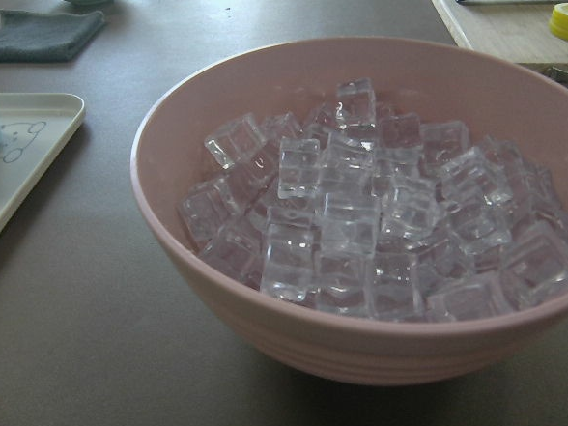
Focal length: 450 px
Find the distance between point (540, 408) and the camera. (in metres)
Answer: 0.197 metres or so.
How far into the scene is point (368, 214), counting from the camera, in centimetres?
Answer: The depth is 20.1 centimetres.
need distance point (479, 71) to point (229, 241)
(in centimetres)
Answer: About 16.1 centimetres, straight-line.
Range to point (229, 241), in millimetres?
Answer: Approximately 206 millimetres.
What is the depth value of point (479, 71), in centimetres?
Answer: It's 24.1 centimetres away.
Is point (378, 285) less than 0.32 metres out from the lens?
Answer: yes
